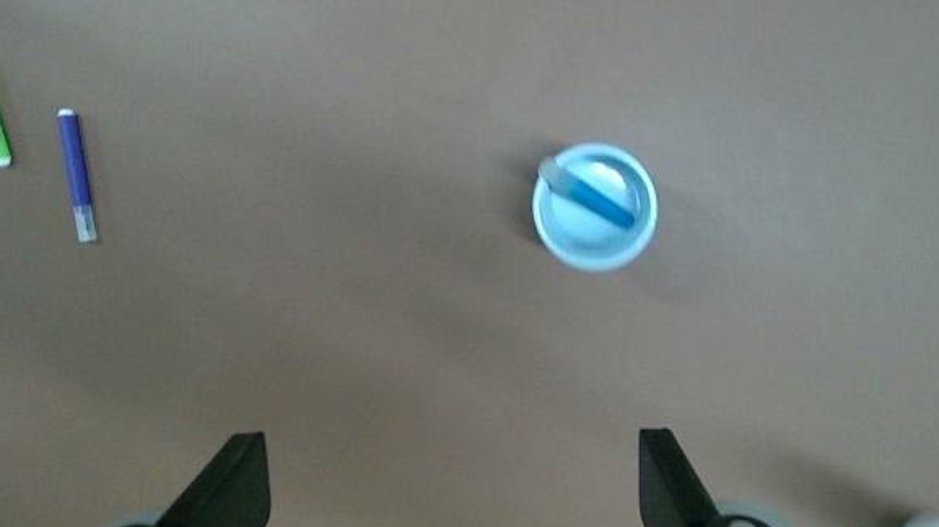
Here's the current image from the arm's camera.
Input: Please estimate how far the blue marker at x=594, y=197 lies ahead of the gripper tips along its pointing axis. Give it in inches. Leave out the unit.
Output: 14.3
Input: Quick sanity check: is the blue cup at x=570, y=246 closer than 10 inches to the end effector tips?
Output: no
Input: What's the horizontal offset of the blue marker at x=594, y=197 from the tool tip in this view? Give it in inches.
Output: right by 3.8
